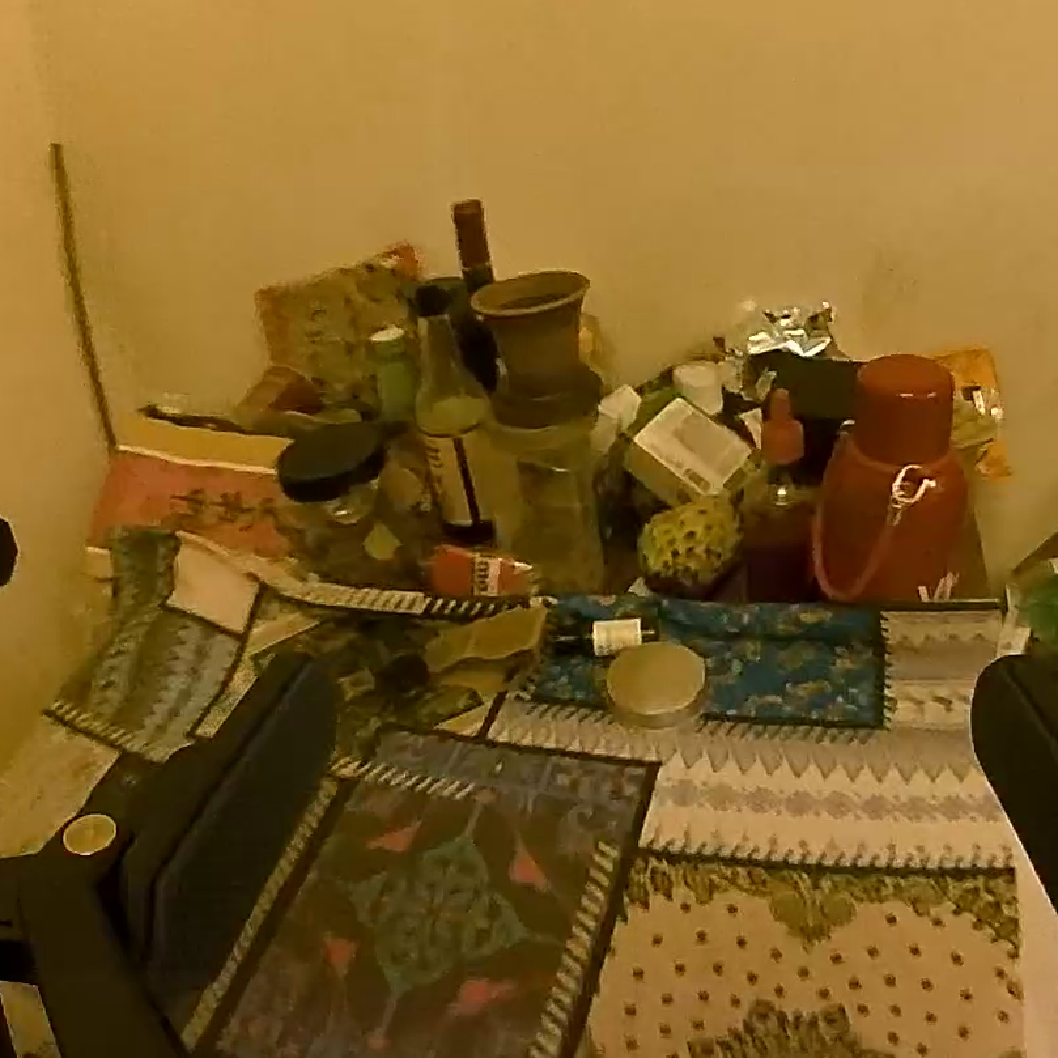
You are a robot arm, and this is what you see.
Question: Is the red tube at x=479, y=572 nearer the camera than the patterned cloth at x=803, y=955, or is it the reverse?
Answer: the patterned cloth

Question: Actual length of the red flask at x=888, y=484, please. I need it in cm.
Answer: approximately 16.3 cm

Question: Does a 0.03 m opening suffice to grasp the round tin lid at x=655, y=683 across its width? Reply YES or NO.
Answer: NO

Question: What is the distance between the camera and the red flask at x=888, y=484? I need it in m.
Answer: approximately 0.491 m

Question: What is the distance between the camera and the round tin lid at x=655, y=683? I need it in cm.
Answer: approximately 52.2 cm

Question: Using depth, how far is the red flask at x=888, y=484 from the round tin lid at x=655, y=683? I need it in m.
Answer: approximately 0.200 m

